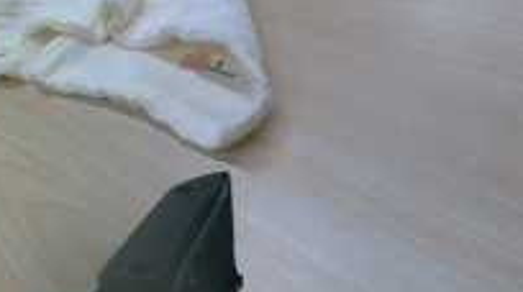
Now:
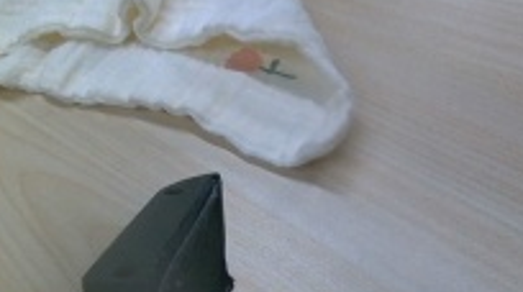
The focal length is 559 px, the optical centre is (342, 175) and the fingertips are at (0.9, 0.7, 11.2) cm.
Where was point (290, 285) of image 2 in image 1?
out of view
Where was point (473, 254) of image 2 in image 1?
[452, 265]
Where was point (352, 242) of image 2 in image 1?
[339, 256]
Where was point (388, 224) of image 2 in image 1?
[371, 237]
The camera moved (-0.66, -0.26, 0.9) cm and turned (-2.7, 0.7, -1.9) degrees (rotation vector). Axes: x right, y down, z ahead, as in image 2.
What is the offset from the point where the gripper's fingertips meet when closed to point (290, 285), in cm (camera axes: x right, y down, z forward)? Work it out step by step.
Match in image 1: out of view, so can't triangulate
Estimated depth: about 14.9 cm
Right of the camera = (x - centre x) * depth / focal length = (290 - 342) * 14.9 / 559 = -1.4 cm
Down from the camera = (y - centre y) * depth / focal length = (285 - 175) * 14.9 / 559 = 2.9 cm
Offset = (right, down, depth) - fingertips = (-1.4, 2.9, 14.9) - (0.9, 0.7, 11.2) = (-2.3, 2.2, 3.7) cm
Between the fingers? no
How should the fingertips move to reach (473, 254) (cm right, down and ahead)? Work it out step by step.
Match in image 1: (452, 265)
Lens distortion: small
With the camera's turn undone = (452, 265) rotated by (2.7, -0.7, 1.9) degrees = (442, 241)
Disparity in x = 442 - 473 = -31 px
Pixels from centre = 442 - 342 = 100 px
Depth = (focal length * move right - pixels from centre * move ahead) / disparity = (559 * (-0.66) - 100 * 0.9) / (-31) = (-368.94 - 90) / (-31) = -458.94 / (-31) = 14.8 cm
Right of the camera = (x - centre x) * depth / focal length = (473 - 342) * 14.8 / 559 = 3.5 cm
Down from the camera = (y - centre y) * depth / focal length = (254 - 175) * 14.8 / 559 = 2.1 cm
Offset = (right, down, depth) - fingertips = (3.5, 2.1, 14.8) - (0.9, 0.7, 11.2) = (2.6, 1.4, 3.6) cm
Between the fingers? no
